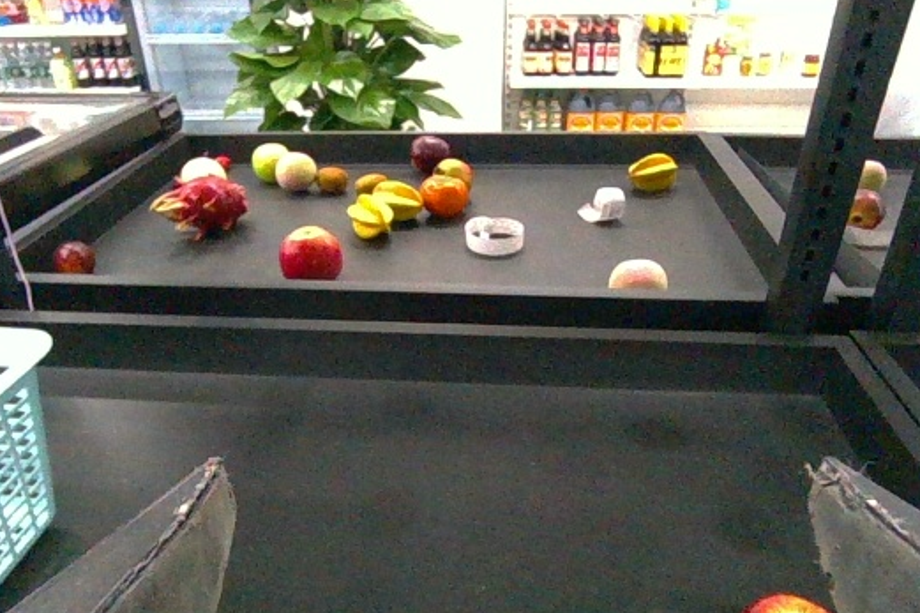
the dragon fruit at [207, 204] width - 9.3 cm.
